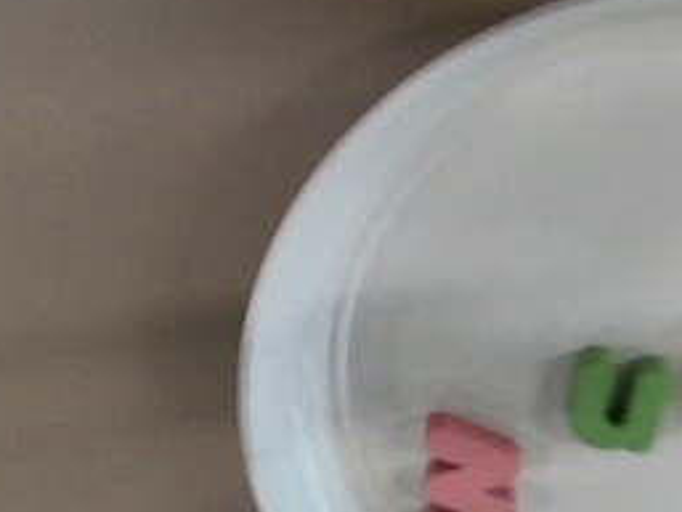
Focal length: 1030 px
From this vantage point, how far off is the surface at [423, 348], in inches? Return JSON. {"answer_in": 9.7}
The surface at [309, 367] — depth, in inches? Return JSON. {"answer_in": 9.5}
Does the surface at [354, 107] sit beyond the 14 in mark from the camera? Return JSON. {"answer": false}
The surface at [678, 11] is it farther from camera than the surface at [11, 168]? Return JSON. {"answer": false}
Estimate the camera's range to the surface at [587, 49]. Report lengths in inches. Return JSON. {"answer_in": 8.3}
